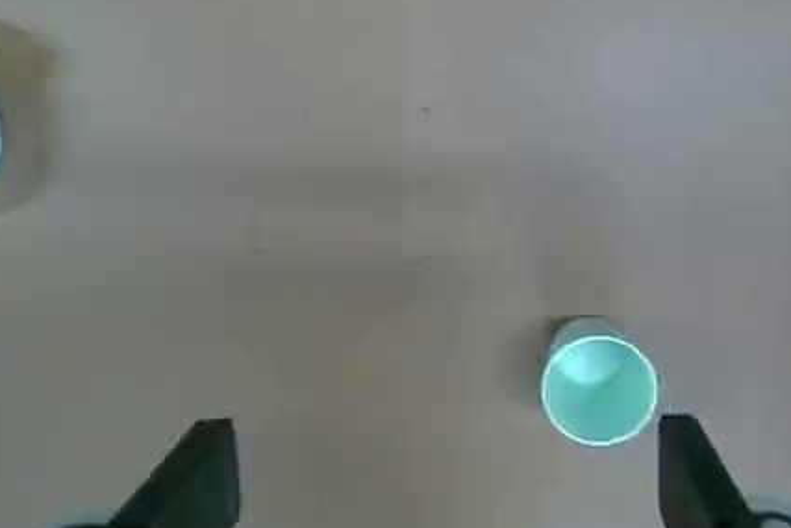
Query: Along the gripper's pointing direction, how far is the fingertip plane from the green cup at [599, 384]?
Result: 0.35 metres
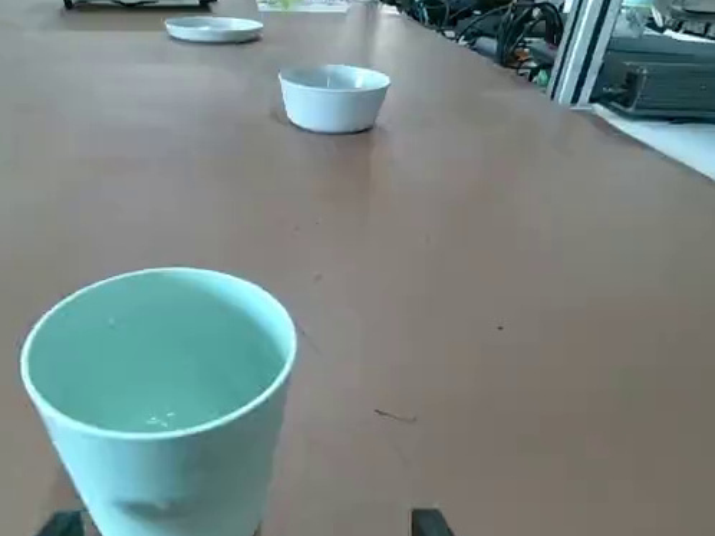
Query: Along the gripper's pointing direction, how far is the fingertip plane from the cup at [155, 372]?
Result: 0.05 metres
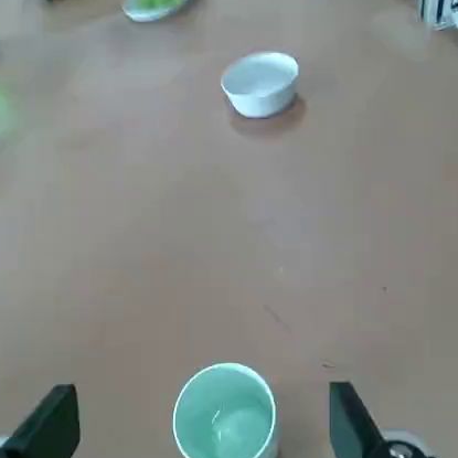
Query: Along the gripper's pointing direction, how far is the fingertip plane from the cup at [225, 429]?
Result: 0.20 metres
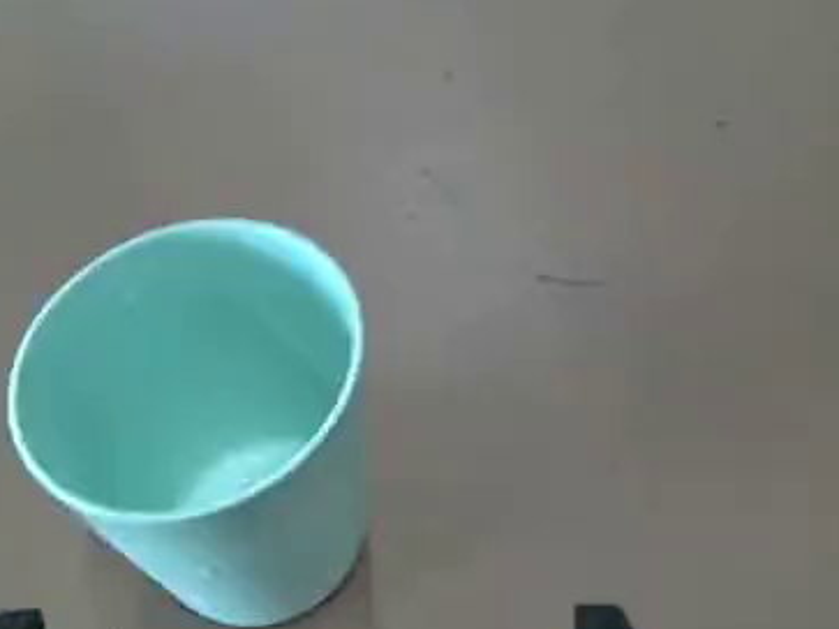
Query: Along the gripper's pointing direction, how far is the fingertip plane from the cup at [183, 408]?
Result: 0.10 metres
